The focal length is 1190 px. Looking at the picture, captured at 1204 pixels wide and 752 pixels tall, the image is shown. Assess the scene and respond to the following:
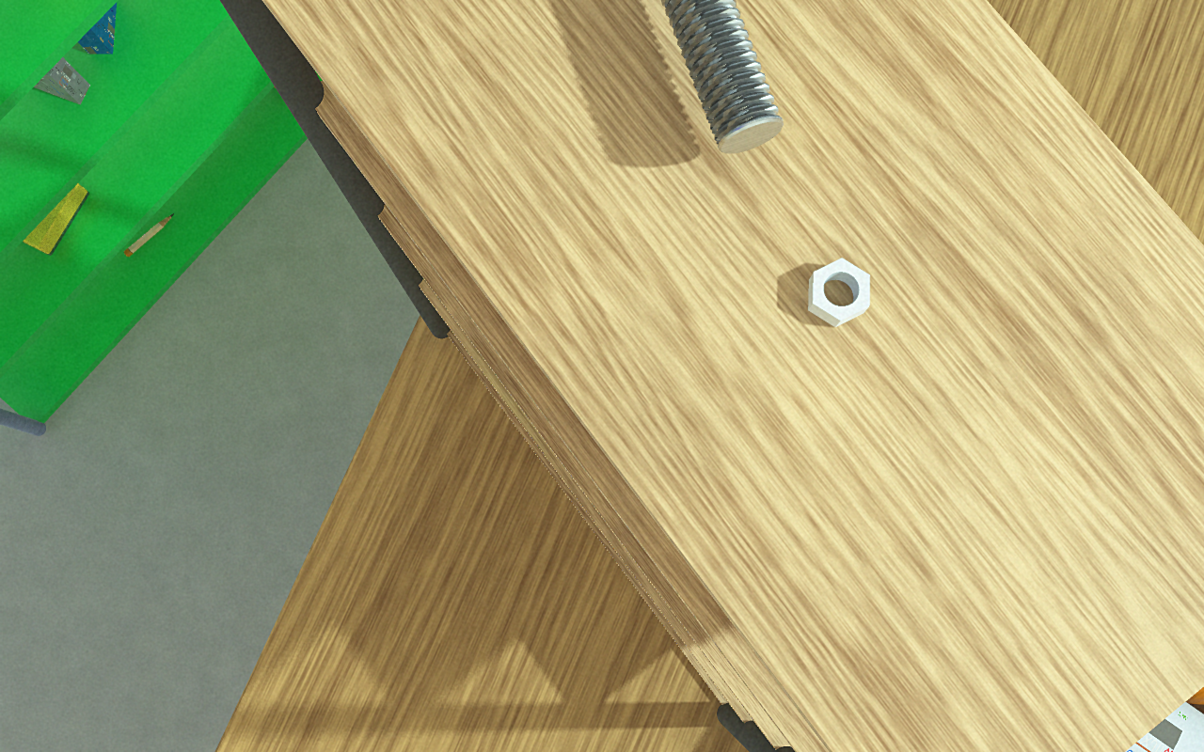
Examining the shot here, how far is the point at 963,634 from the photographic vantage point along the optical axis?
0.329 m

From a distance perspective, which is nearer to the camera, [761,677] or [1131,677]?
[1131,677]

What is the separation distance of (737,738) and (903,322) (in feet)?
1.524

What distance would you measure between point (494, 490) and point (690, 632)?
0.336 meters

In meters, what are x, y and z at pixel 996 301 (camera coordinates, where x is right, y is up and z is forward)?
(0.115, 0.022, 0.347)

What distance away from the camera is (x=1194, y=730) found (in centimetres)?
78.7

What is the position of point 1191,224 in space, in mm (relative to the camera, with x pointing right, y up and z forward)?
(471, 121, 953)

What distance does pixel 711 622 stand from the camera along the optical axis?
46.9cm

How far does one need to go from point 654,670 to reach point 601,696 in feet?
0.142

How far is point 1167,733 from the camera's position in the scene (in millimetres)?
782

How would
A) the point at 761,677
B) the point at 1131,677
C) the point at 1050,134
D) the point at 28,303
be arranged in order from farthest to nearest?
the point at 28,303 > the point at 761,677 > the point at 1050,134 > the point at 1131,677

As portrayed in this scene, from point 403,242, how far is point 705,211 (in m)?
0.326

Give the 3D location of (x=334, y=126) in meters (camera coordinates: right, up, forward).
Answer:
(-0.114, 0.107, 0.510)

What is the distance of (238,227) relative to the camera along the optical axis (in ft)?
5.926

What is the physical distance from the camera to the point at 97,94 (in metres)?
1.431

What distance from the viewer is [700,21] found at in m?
0.330

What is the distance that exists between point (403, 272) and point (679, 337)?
437mm

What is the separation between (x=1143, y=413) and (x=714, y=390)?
0.123 meters

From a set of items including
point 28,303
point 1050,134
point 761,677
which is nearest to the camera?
point 1050,134

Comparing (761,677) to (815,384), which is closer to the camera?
(815,384)

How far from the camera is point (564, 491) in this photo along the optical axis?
905mm

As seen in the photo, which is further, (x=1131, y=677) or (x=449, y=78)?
(x=449, y=78)

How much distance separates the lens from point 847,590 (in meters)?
0.332
